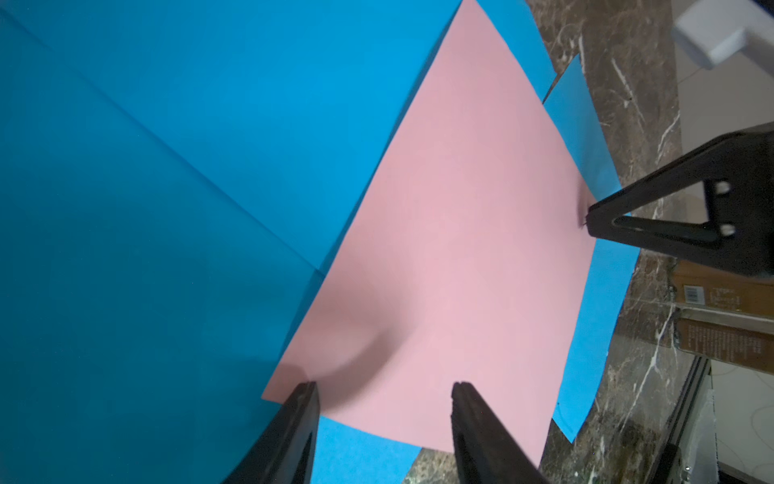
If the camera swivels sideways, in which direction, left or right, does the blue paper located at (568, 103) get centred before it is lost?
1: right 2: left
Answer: 1
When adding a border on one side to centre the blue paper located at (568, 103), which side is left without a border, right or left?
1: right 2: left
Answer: 2
